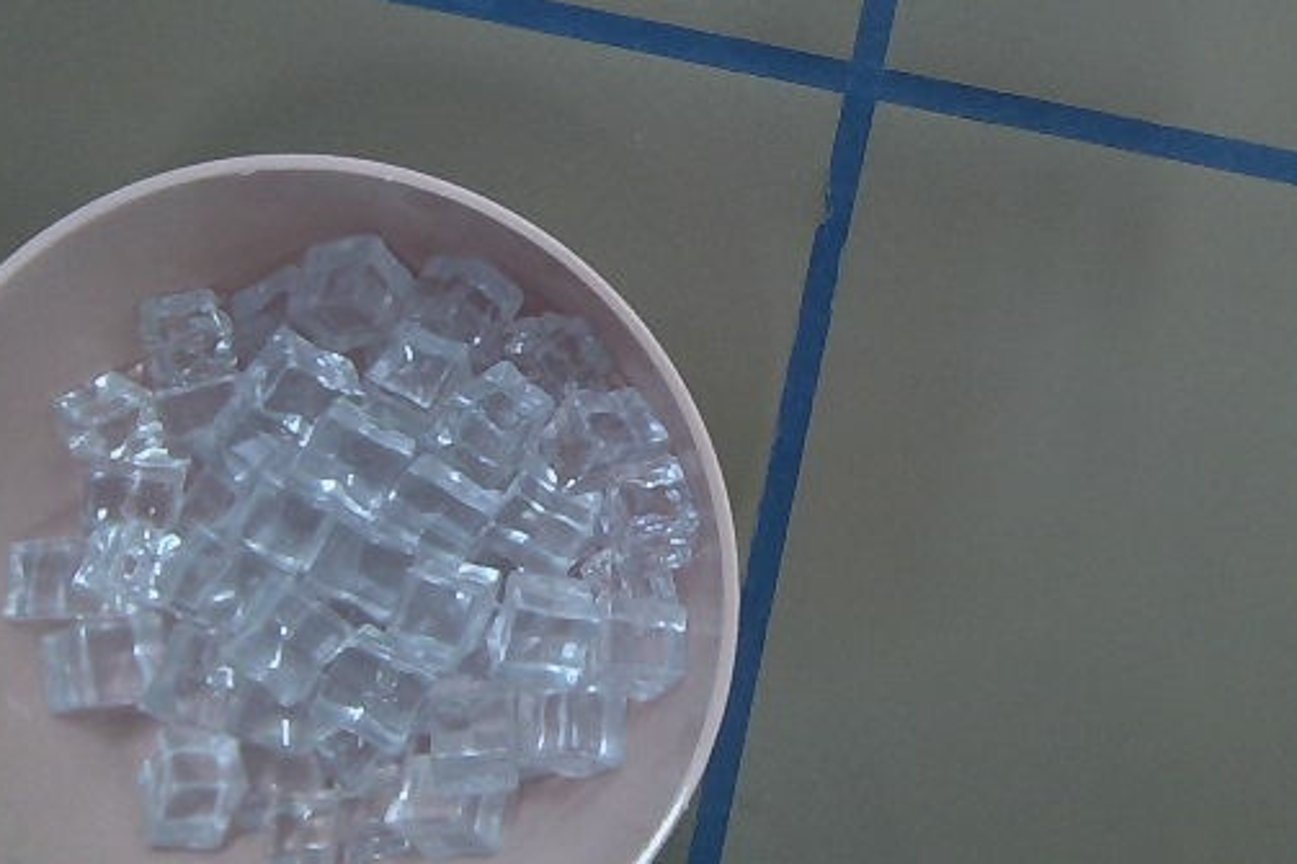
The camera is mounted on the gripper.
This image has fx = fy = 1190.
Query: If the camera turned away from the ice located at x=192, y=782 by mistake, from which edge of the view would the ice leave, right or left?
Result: Left
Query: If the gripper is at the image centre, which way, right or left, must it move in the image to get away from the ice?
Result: Right
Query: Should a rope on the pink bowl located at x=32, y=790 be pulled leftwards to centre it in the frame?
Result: No
